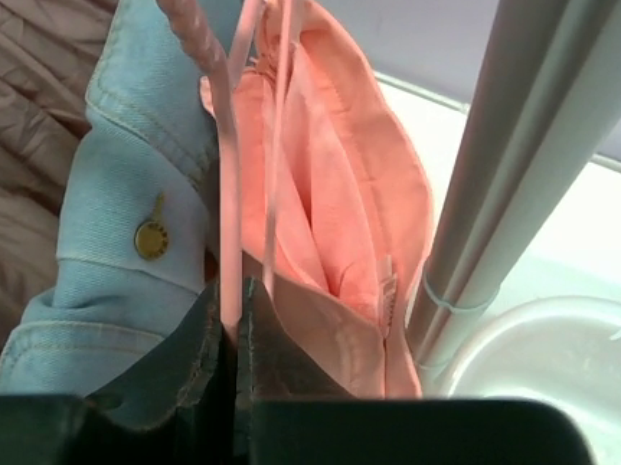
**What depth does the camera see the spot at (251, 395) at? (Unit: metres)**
approximately 0.076 meters

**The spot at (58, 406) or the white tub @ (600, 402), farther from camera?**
the white tub @ (600, 402)

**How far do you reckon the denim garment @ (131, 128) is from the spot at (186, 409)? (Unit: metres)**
approximately 0.189 meters

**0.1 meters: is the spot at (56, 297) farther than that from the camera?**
yes

